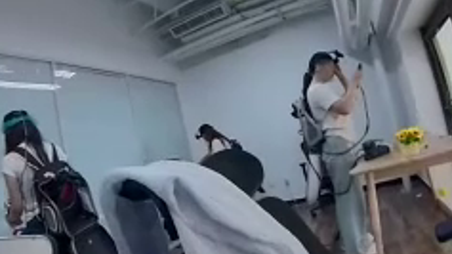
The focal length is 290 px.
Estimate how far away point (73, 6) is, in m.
2.878
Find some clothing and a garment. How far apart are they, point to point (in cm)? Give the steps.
Clothing: pixel (321, 94), depth: about 208.2 cm
Garment: pixel (338, 151), depth: about 207.6 cm
Gap in the image plane: about 44.2 cm
Depth gap = 208.2 - 207.6 = 0.6 cm
Total distance = sqrt(gap in the image plane^2 + depth gap^2) = sqrt(44.2^2 + 0.6^2) = 44.2 cm
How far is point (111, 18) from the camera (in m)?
3.487
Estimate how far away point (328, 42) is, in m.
4.012
